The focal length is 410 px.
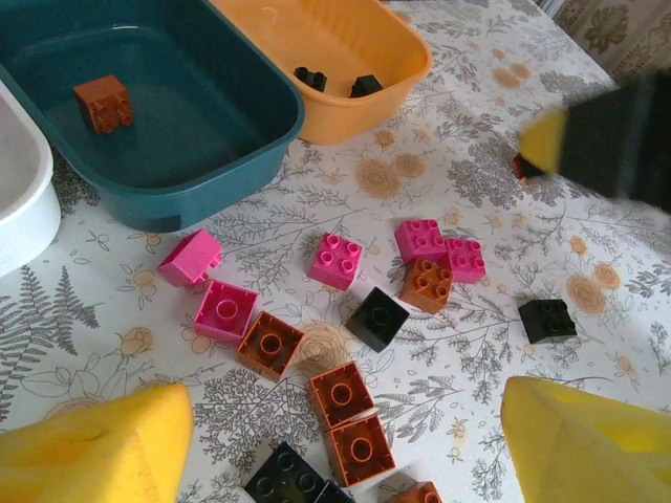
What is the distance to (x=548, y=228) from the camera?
40.6 cm

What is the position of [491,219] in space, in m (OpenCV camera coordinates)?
(0.146, -0.031, 0.391)

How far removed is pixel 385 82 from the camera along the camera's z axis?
43.9cm

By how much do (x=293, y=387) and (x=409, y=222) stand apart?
15.8 cm

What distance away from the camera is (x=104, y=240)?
0.922 ft

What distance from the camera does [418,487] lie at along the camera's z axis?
0.239 m

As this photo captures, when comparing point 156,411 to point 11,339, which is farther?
point 11,339

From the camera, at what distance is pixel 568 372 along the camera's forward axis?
1.071 ft

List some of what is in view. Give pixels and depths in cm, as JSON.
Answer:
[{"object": "loose small plastic blocks", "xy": [336, 259], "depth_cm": 30.0}, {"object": "orange plastic tray", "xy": [346, 119], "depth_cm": 34.8}]

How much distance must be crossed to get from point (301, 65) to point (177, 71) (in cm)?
12.6

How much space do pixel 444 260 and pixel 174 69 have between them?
0.299m

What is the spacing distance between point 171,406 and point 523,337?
31.2 centimetres

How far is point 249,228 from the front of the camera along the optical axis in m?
0.316

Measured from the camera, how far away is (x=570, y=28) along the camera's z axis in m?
0.697

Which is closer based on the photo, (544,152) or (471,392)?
(544,152)

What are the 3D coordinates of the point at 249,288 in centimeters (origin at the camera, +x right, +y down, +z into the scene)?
(-6.4, 2.6, 29.2)

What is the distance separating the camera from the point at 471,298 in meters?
0.339

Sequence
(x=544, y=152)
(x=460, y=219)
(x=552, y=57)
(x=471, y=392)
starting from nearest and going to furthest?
(x=544, y=152)
(x=471, y=392)
(x=460, y=219)
(x=552, y=57)
